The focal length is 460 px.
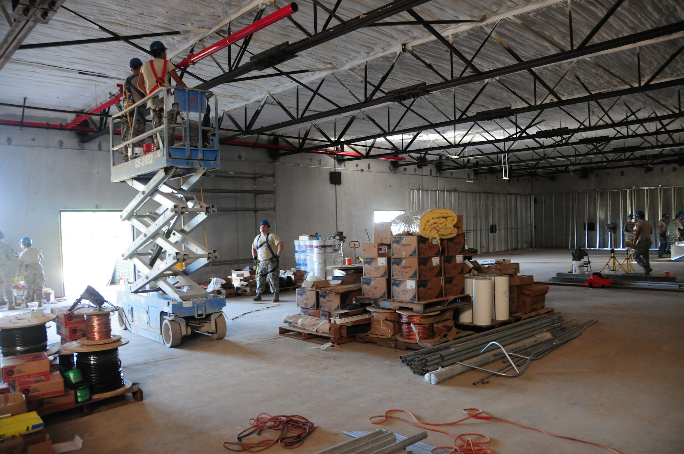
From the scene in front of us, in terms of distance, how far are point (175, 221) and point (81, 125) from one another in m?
6.23

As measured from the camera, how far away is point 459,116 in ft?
44.0

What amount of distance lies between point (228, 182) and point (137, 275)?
13.9 ft

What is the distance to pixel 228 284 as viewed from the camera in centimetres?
1373

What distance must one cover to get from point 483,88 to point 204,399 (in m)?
9.29

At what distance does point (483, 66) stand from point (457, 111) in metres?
4.27

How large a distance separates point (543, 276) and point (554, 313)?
6.76m

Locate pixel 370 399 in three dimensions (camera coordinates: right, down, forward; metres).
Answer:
(0.31, 1.88, 4.98)

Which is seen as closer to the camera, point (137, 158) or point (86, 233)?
point (137, 158)

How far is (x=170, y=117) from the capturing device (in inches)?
268

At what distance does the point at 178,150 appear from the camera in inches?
275

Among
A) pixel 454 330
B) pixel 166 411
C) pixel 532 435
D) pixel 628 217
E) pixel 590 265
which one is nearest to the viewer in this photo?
pixel 532 435

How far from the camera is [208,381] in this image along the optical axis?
5.78 m

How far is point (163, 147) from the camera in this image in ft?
22.6

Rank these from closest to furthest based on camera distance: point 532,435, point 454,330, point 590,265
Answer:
point 532,435, point 454,330, point 590,265

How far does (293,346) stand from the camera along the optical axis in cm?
732

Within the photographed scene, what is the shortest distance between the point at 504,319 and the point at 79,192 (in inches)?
446

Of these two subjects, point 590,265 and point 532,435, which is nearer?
point 532,435

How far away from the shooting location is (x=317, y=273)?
48.0 ft

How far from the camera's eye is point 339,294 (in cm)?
757

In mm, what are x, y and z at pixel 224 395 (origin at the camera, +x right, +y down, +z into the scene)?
(-1344, 1927, 5238)

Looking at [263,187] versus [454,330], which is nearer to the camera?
[454,330]

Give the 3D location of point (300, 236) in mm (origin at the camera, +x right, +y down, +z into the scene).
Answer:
(-1409, 305, 15391)
